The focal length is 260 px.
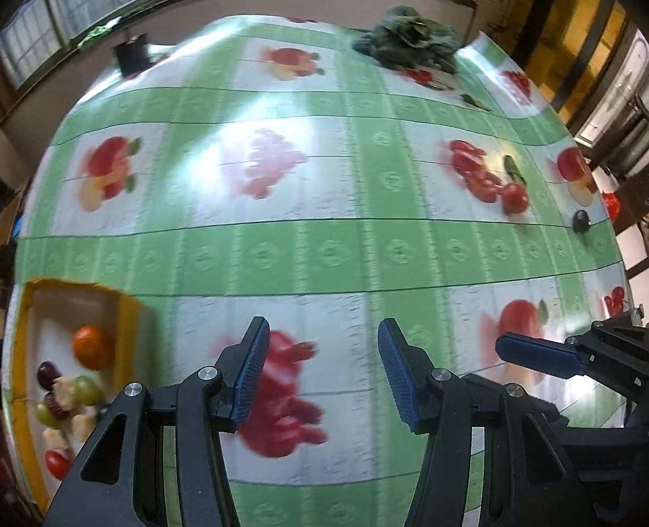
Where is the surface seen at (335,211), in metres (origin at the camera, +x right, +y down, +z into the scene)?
(0.008, -0.041, 0.206)

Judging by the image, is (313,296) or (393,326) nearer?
(393,326)

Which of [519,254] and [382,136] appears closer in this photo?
[519,254]

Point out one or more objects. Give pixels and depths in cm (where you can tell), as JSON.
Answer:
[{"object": "loose red tomato", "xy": [514, 197], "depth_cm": 20.1}, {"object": "yellow tray", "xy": [128, 321], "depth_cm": 13.3}, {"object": "dark grape", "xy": [581, 220]}, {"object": "fruit-print tablecloth", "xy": [326, 248], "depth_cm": 19.5}]

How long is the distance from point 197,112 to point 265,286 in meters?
0.226

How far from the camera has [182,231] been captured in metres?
0.198

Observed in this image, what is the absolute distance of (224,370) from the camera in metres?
0.082

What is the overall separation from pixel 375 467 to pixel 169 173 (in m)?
0.309

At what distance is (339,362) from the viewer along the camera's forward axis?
0.164 m

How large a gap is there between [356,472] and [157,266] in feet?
0.713

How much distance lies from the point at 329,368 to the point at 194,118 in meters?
0.290

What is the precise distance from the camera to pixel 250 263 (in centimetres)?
18.9

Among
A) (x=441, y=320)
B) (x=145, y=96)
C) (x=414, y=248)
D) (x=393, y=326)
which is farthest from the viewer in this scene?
(x=145, y=96)

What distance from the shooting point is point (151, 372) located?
0.501 feet

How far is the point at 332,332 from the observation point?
0.564 feet

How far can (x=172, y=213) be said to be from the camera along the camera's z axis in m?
0.205

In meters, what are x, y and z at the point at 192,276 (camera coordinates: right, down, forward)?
(-0.101, 0.010, 0.183)

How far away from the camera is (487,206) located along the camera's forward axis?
0.219 metres
